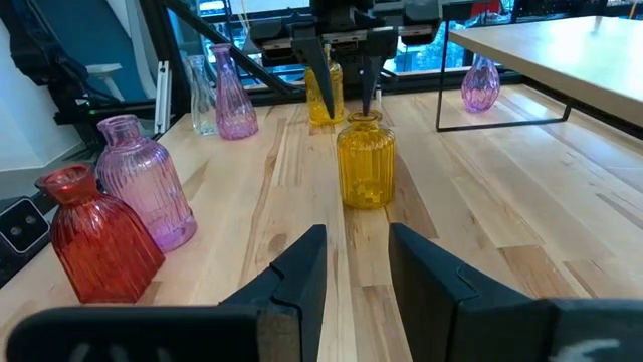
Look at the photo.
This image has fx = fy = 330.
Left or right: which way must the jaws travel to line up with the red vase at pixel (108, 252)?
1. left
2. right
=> 1
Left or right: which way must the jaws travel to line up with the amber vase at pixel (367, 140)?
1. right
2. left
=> 1
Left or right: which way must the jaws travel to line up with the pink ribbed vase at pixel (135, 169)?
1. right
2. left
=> 2
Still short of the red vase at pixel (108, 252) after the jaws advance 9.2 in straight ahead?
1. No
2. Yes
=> 1
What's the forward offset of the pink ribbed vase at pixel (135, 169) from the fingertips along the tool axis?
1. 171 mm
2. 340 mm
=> 1
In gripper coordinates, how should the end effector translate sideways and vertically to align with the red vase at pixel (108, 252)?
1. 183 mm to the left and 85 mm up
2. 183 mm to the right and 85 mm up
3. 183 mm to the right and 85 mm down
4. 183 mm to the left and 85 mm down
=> 4
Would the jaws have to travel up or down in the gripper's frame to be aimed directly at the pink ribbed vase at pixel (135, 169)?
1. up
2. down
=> 2
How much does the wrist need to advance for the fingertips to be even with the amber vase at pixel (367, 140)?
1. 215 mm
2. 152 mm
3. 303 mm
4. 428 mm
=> 1
